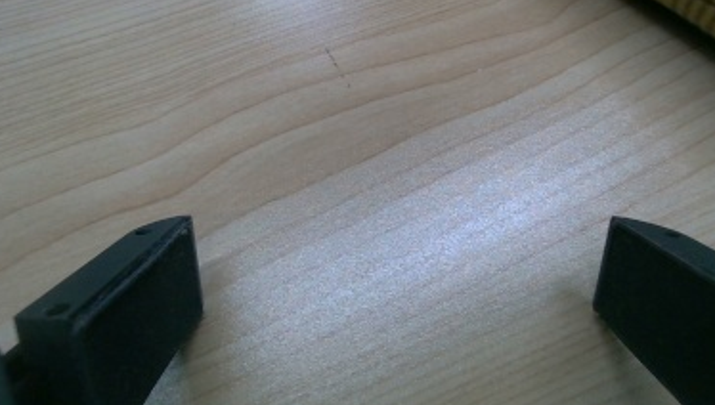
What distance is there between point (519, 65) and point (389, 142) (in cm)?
5.1

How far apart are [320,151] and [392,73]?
3.6 centimetres

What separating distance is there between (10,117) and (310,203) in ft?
0.313

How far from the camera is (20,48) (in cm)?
13.7

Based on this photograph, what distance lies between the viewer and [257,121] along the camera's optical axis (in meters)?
0.122

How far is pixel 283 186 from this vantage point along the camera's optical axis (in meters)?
0.111

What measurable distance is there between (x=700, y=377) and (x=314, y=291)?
0.072m

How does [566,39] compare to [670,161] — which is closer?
[670,161]

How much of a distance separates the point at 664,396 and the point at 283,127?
0.369ft

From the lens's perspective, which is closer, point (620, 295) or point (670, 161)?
point (620, 295)

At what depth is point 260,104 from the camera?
4.91 inches

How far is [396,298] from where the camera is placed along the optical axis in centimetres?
9.7

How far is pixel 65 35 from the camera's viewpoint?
5.50 inches

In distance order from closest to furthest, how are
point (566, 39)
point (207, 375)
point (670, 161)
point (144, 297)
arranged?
1. point (144, 297)
2. point (207, 375)
3. point (670, 161)
4. point (566, 39)

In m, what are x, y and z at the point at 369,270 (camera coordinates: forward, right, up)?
(0.101, 0.003, -0.016)

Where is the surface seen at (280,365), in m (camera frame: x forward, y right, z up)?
(0.091, -0.017, -0.036)

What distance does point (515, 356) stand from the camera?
9.1cm

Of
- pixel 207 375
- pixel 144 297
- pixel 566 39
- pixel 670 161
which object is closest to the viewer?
pixel 144 297

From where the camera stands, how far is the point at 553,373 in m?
0.089

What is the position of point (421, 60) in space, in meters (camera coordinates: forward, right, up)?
(0.132, 0.020, 0.045)

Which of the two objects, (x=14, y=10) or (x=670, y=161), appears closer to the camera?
(x=670, y=161)

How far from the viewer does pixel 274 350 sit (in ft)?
0.302

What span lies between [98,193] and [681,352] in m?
0.132
